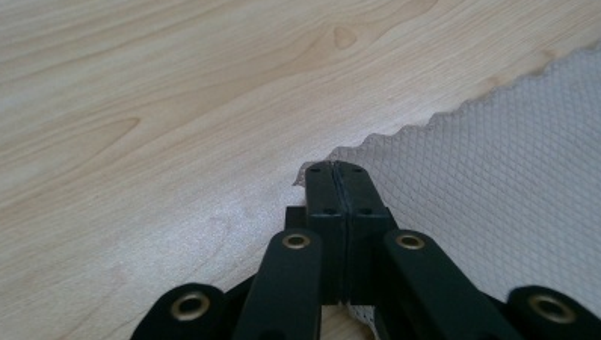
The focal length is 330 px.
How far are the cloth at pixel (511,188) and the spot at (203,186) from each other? 11.8 centimetres
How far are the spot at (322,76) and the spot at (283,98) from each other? 2.2 centimetres
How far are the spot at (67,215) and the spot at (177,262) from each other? 5.0 centimetres
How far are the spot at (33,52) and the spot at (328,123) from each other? 15.5 centimetres
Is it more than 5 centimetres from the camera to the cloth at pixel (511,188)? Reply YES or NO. YES
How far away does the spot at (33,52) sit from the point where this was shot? 16.6 centimetres
